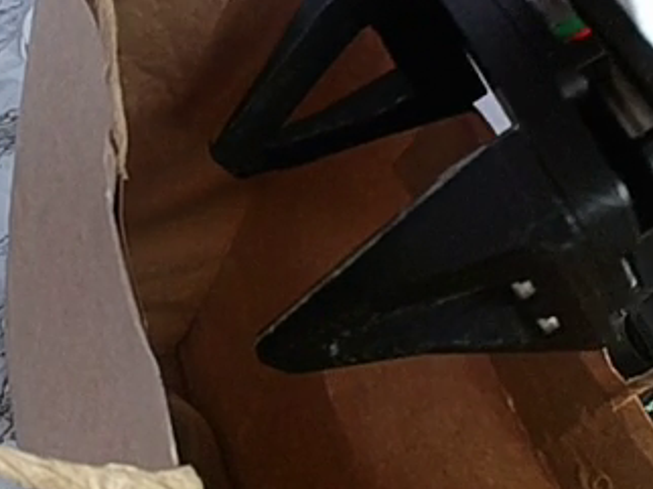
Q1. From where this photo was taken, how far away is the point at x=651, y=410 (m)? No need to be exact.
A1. 0.62 meters from the camera.

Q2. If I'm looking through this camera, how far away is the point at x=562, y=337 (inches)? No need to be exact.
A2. 6 inches or so.

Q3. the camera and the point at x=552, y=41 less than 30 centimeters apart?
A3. yes

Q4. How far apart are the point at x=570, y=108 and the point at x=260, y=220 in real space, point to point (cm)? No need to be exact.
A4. Looks like 22 centimeters.

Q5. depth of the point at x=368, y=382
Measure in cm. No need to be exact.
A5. The camera is 25 centimeters from the point at x=368, y=382.

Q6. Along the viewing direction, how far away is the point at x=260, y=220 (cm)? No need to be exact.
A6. Around 31 centimeters.

